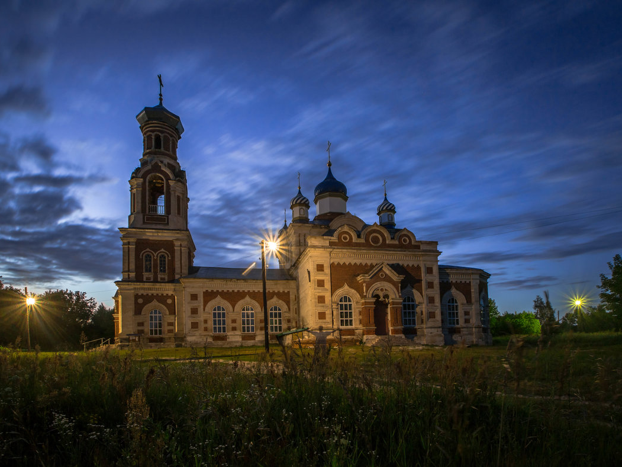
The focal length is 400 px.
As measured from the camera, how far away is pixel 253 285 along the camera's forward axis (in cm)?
2971

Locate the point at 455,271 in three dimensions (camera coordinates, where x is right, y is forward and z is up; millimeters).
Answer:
(11015, 30730, -2910)

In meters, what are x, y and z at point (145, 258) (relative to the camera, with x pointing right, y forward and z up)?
(-11.82, 28.80, -1.81)

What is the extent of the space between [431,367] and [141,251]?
2729 cm

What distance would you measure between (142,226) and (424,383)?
27751 mm

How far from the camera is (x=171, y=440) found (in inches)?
149

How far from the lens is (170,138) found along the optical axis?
105 ft

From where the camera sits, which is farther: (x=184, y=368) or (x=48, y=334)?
(x=48, y=334)

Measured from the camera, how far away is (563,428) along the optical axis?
14.0 ft

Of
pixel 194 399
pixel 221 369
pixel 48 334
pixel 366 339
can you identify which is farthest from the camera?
pixel 48 334

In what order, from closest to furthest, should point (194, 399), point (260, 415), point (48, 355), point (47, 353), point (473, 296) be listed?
point (260, 415) → point (194, 399) → point (48, 355) → point (47, 353) → point (473, 296)

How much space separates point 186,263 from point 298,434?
27.2 metres

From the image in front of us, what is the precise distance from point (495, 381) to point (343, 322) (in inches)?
844

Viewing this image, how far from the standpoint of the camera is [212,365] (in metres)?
6.61

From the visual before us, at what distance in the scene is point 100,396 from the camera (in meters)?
4.93

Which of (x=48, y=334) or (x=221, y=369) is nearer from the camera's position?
(x=221, y=369)

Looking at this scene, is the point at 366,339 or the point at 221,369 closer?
the point at 221,369

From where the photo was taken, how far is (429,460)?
3.24 meters

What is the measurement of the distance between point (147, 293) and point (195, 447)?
26767 millimetres

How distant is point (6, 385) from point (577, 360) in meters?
12.8

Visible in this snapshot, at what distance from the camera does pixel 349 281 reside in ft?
87.3

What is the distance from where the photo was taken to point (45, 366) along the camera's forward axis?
684cm

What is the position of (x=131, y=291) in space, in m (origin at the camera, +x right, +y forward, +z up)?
(-12.36, 27.62, -3.97)
